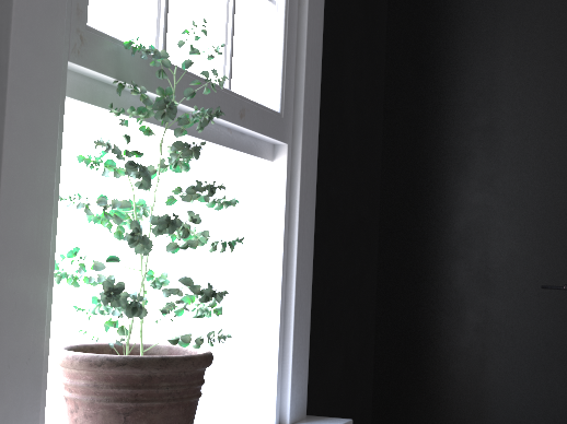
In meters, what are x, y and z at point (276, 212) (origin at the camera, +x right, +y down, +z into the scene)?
(-0.02, 0.00, 3.44)

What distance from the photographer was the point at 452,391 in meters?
4.79

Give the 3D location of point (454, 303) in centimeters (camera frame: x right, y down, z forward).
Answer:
(86, 46, 482)

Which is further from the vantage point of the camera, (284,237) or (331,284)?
(331,284)

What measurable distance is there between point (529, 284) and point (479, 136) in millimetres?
783

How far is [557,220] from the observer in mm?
4666

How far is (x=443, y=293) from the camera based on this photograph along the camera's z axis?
4.85 m

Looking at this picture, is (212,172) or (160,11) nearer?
(160,11)

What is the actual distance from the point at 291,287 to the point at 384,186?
1.66 m

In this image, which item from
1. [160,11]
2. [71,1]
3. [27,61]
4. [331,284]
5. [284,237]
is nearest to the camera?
[27,61]

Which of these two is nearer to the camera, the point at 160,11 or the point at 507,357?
the point at 160,11

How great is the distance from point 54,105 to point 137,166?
22 centimetres

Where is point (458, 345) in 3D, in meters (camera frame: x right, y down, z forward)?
(0.87, 0.67, 4.80)

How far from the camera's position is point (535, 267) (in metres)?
4.69

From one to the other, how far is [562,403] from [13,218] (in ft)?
11.0

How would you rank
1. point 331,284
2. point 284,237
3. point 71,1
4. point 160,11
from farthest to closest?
point 331,284
point 284,237
point 160,11
point 71,1

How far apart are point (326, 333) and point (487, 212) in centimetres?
113

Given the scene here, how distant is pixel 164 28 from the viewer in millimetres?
2620

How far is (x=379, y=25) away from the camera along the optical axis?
4.92m

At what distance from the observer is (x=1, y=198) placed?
1926mm

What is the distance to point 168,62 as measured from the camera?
90.5 inches

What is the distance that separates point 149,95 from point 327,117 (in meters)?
1.72

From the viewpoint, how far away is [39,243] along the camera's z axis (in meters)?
2.05
